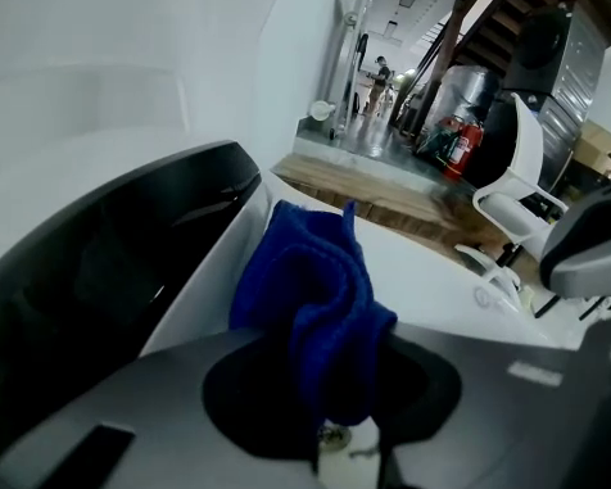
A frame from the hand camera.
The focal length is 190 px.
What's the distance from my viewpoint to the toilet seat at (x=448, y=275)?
Approximately 7.3 inches.

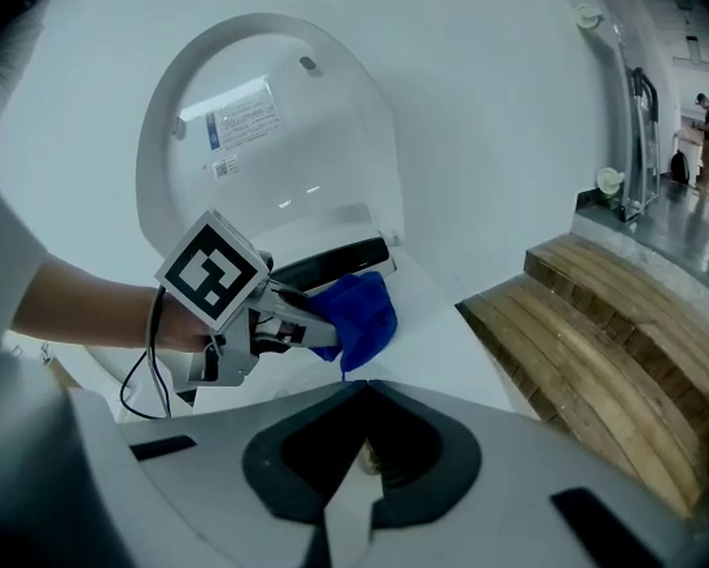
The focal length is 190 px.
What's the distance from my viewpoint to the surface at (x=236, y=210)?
Approximately 12.2 inches.

